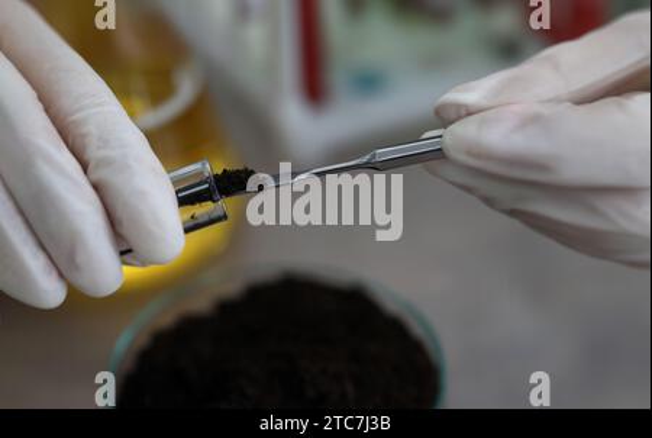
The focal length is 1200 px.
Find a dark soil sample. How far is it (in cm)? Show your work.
Pixel: (286, 356)
Edge pixels: (138, 361), (425, 350)
Size in the image = √((425 - 138)² + (361 - 350)²) = 287 px
Actual size ≈ 8.1 cm
Distance = focal length · actual size / size in the image = 1200 · 8.1 / 287 = 33.9 cm
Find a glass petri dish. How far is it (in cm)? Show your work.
Pixel: (236, 286)
Edge pixels: (141, 312), (431, 324)
Size in the image = √((431 - 141)² + (324 - 312)²) = 290 px
Actual size ≈ 8.7 cm
Distance = focal length · actual size / size in the image = 1200 · 8.7 / 290 = 36.0 cm
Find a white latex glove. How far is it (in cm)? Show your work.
Pixel: (562, 142)
Edge pixels: (531, 61), (617, 261)
Size in the image = √((617 - 531)² + (261 - 61)²) = 218 px
Actual size ≈ 5.4 cm
Distance = focal length · actual size / size in the image = 1200 · 5.4 / 218 = 29.7 cm
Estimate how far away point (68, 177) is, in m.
0.272
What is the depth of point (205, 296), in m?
0.369
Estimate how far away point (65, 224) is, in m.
0.272
